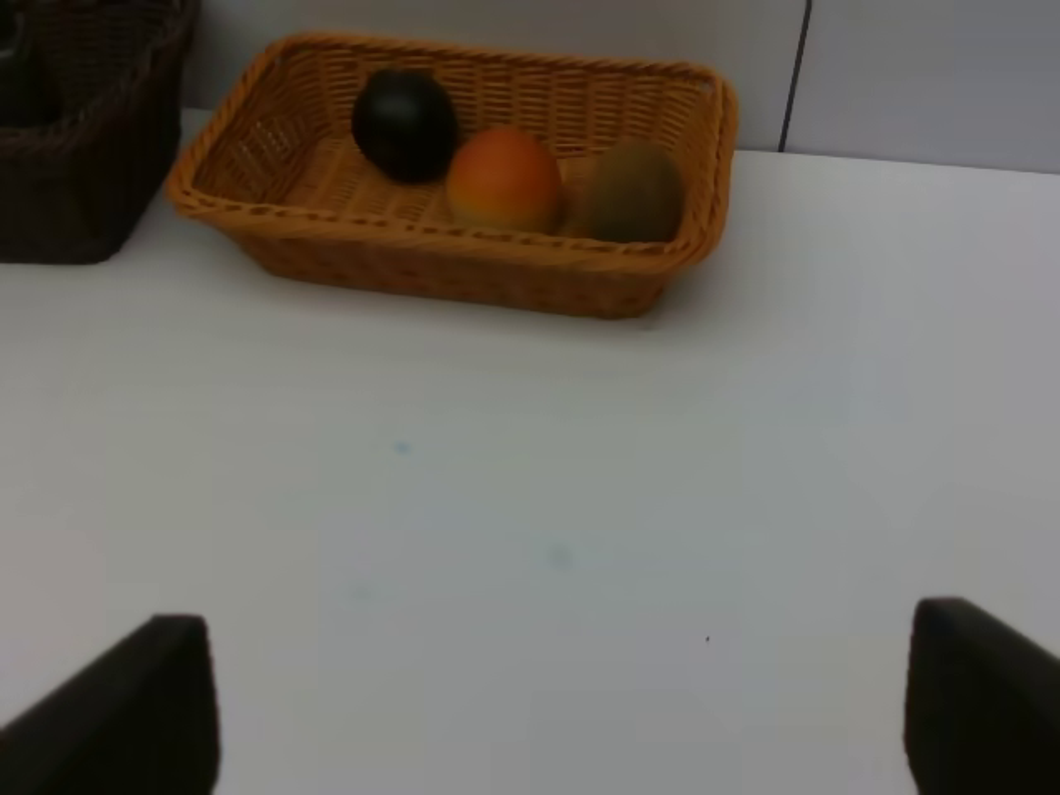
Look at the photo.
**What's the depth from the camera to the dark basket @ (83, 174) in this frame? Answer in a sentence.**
The camera sees the dark basket @ (83, 174) at a depth of 54.2 cm.

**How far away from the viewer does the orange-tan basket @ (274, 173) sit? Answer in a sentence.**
In this image, the depth of the orange-tan basket @ (274, 173) is roughly 61.8 cm.

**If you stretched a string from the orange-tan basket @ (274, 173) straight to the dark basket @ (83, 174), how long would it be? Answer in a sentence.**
In the real scene, the orange-tan basket @ (274, 173) and the dark basket @ (83, 174) are separated by 11.3 cm, point to point.

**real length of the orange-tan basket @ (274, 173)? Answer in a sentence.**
The actual length of the orange-tan basket @ (274, 173) is close to 29.5 cm.

